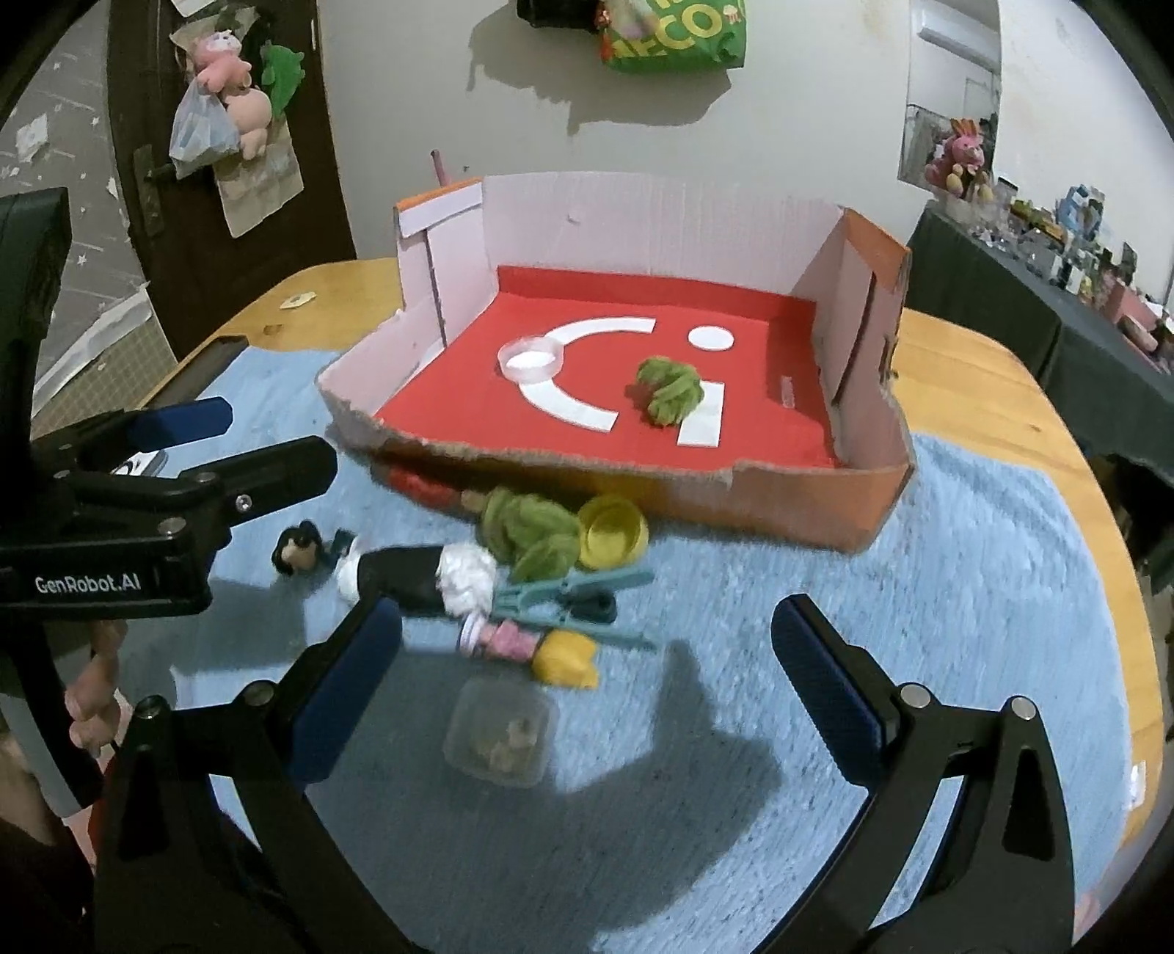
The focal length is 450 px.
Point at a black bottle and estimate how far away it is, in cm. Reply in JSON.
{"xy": [400, 577], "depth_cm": 15.7}
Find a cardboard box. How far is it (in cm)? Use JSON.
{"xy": [866, 507], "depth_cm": 15.3}
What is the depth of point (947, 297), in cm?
71.5
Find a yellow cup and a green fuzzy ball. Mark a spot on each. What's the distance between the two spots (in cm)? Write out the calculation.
Yellow cup: at (613, 533), depth ≈ 17.7 cm
Green fuzzy ball: at (670, 391), depth ≈ 22.6 cm
Gap in the image plane ≈ 7.3 cm
Depth gap = 22.6 - 17.7 = 4.9 cm
Straight-line distance = √(gap in the image plane² + depth gap²) = √(7.3² + 4.9²) = 8.8 cm
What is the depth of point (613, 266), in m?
0.323
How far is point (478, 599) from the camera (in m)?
0.155
